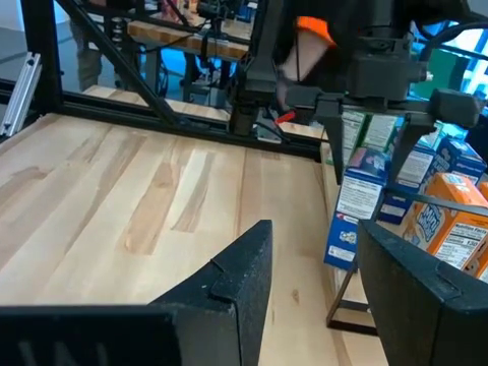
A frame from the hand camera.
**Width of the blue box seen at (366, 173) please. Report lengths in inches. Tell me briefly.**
Probably around 1.5 in.

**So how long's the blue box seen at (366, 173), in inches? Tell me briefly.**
5.2 in.

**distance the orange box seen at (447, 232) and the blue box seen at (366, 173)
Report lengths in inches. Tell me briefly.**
Roughly 3.9 in.

